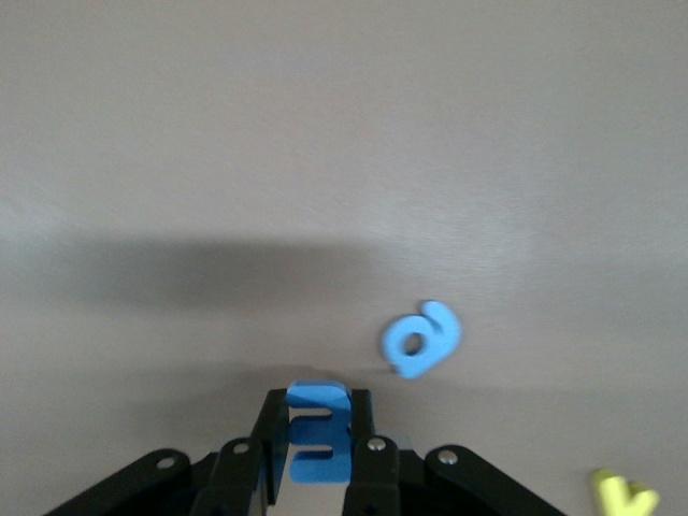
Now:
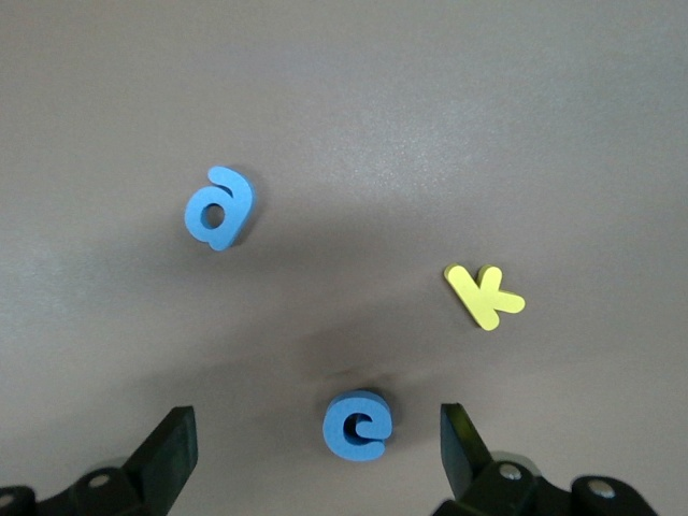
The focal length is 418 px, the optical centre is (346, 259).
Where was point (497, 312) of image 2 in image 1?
out of view
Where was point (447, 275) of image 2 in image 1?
[598, 483]
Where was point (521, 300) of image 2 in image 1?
out of view
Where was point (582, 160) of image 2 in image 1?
out of view
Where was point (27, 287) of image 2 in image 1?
[200, 334]
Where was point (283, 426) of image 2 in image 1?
out of view
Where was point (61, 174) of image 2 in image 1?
[284, 246]
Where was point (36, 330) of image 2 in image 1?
[187, 377]
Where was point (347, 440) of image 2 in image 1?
out of view
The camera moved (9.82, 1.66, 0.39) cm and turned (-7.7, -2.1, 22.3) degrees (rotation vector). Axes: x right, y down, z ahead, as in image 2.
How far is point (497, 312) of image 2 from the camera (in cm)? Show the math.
In image 1: out of view, so can't triangulate
Depth ≈ 18.9 cm
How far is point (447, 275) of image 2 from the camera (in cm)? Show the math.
In image 1: (598, 483)
Lens distortion: small
Corrected for the turn = (598, 483) rotated by (7.7, 2.1, -22.3) degrees = (662, 311)
Shift in x = 662 - 447 = 215 px
Pixels from centre = 662 - 346 = 316 px
Depth = (focal length · move right - pixels from centre · move ahead) / shift = (418 · 9.82 - 316 · 0.39) / 215 = (4104.76 - 123.24) / 215 = 3981.52 / 215 = 18.5 cm
